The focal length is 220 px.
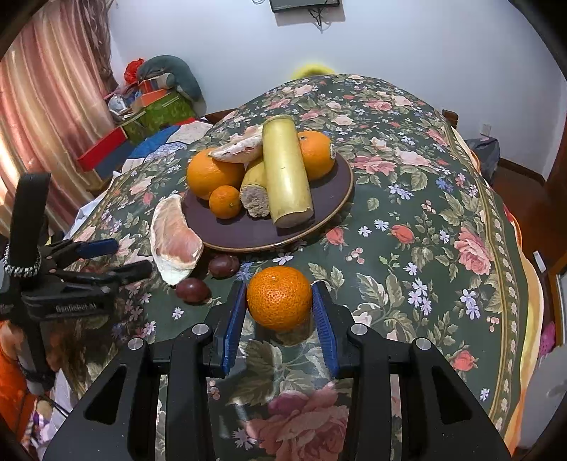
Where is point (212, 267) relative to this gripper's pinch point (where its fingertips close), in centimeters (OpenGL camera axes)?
(-5.5, 1.0, -4.6)

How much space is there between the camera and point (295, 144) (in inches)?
7.36

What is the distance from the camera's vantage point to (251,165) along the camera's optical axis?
21.9 cm

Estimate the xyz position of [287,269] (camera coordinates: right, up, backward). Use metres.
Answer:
(0.006, -0.019, -0.120)

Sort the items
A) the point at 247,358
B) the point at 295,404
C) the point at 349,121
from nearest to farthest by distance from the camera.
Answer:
the point at 295,404 < the point at 247,358 < the point at 349,121

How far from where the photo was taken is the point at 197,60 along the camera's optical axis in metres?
1.15

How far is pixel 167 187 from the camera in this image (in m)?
0.29

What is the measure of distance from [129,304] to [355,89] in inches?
24.43

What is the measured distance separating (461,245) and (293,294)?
7.26 inches

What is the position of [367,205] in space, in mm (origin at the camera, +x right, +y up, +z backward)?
(89, 30, -201)

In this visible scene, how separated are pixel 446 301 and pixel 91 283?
27.2 centimetres

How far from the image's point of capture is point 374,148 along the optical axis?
0.28 metres

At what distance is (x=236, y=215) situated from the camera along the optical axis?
220 mm

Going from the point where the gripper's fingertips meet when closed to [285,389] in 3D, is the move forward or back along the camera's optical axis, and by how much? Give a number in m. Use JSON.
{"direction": "back", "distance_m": 0.019}

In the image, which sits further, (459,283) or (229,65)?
(229,65)

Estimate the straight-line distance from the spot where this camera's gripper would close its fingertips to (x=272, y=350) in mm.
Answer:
39

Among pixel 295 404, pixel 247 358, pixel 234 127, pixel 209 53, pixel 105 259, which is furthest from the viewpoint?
pixel 209 53

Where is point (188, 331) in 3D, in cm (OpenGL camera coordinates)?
(-3.4, -3.7, -7.4)

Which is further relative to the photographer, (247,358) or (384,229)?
(384,229)

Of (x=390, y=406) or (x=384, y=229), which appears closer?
(x=390, y=406)

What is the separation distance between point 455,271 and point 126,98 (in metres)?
2.11

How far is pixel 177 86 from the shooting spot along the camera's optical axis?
124.5 cm

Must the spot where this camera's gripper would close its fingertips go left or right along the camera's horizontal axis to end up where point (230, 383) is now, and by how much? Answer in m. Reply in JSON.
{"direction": "left", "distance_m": 0.031}

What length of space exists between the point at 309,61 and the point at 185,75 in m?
0.89

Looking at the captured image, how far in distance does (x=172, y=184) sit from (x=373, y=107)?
428mm

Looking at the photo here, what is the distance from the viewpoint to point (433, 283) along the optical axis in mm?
140

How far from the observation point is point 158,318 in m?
0.15
